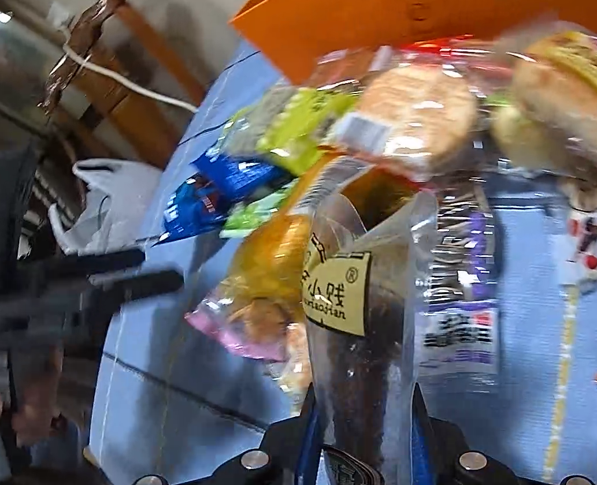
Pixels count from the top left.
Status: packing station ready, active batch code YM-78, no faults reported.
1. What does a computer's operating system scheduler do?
It decides which process or thread runs on the processor and when.
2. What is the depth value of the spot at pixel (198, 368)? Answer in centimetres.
roughly 29 centimetres
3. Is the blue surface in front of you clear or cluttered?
Cluttered
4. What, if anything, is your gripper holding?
My gripper is holding a clear plastic packet with a pale yellow label and something dark inside.
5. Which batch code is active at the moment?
YM-78
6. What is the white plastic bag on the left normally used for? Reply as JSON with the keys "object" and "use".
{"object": "white plastic bag", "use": "carrying goods"}
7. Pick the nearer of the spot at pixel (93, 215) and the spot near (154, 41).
the spot near (154, 41)
